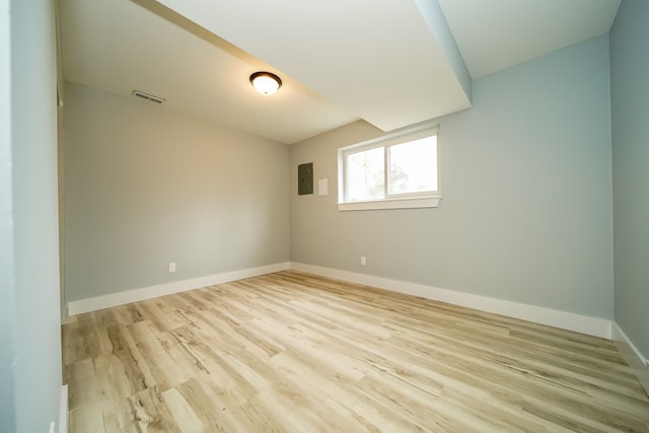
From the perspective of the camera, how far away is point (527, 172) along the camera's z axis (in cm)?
196

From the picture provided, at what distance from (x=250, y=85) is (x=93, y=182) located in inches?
74.2

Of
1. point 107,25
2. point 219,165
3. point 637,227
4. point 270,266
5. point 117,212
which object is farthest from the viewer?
point 270,266

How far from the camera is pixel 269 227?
3.89m

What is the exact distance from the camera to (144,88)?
93.0 inches

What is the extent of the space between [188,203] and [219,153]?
83cm

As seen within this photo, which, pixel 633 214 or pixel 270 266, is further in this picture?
pixel 270 266

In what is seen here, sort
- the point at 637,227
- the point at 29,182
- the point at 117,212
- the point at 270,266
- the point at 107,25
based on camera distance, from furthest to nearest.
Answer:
the point at 270,266
the point at 117,212
the point at 107,25
the point at 637,227
the point at 29,182

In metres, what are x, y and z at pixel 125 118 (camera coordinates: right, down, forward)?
(-2.21, -1.09, 2.53)

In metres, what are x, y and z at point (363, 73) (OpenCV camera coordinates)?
(0.29, -1.08, 1.72)

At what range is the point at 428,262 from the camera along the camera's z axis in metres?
2.54

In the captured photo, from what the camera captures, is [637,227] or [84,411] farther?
[637,227]

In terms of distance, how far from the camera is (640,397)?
1.13 meters

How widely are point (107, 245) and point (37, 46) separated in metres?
2.40

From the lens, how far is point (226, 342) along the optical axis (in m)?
1.67

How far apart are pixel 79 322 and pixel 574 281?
4.13 m

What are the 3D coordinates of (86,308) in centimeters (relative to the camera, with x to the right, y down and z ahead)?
(-234, 91, 225)

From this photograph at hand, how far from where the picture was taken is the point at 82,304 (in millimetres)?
2230

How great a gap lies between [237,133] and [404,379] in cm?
355

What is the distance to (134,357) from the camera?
1.49 m

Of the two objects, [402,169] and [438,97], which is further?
[402,169]

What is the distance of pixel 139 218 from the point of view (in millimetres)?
2615

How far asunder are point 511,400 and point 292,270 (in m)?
3.27
